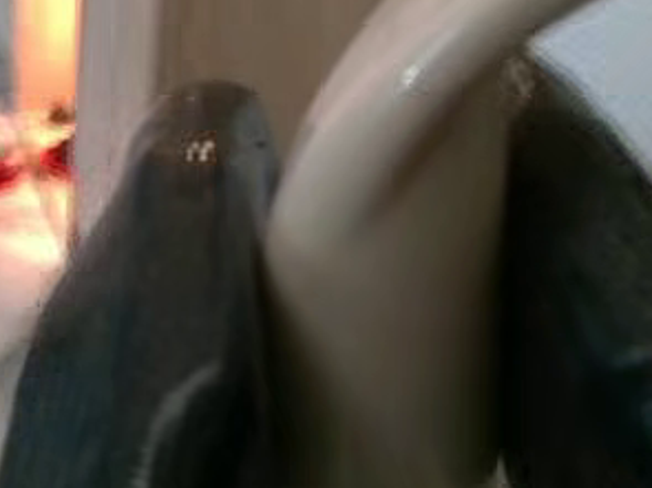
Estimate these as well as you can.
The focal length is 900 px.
- Order the dustpan handle at <429, 263> and the surface at <151, 7> by distance to the camera: which is closest?
- the dustpan handle at <429, 263>
- hey which is further back, the surface at <140, 9> or the surface at <451, 365>
- the surface at <140, 9>
- Need depth of the surface at <352, 398> from the camera.
- 7.1 cm
- What distance is the surface at <270, 232> from the camera at?
- 6.4 cm
- Quick check: how far is the surface at <270, 232> from the dustpan handle at <429, 263>?
- 1.2 cm
